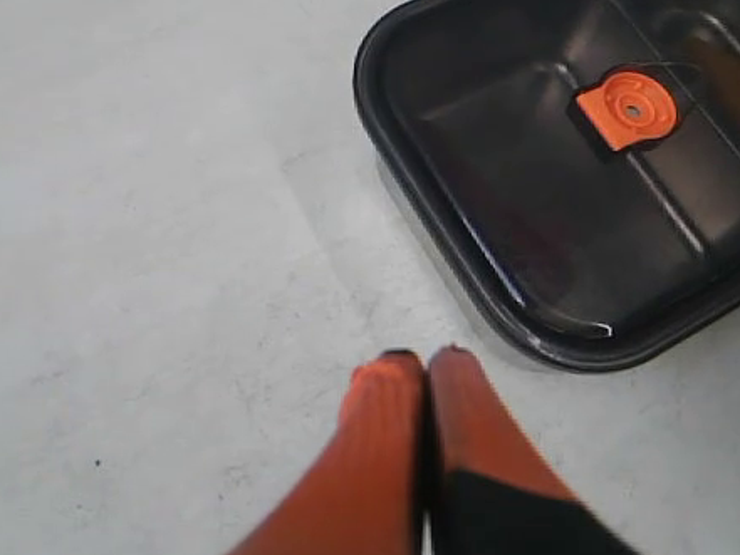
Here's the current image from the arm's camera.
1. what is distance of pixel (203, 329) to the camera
319mm.
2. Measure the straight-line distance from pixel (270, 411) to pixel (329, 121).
126mm.
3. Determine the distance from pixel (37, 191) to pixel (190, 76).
79mm.
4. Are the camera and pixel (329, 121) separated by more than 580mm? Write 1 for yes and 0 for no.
0
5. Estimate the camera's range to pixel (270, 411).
311mm.
